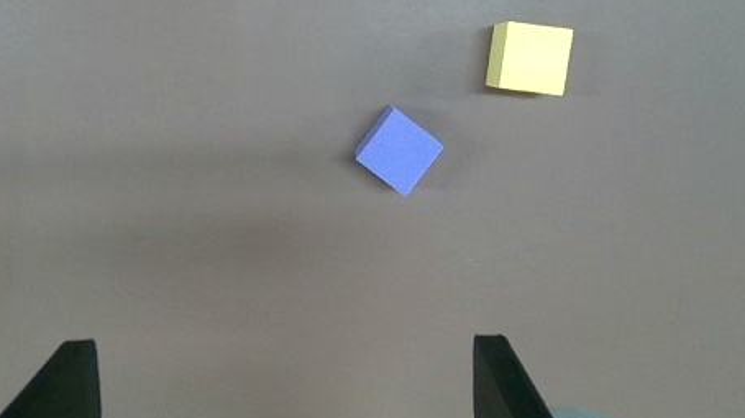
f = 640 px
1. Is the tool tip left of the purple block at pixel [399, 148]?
yes
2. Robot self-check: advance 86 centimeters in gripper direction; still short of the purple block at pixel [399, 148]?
no
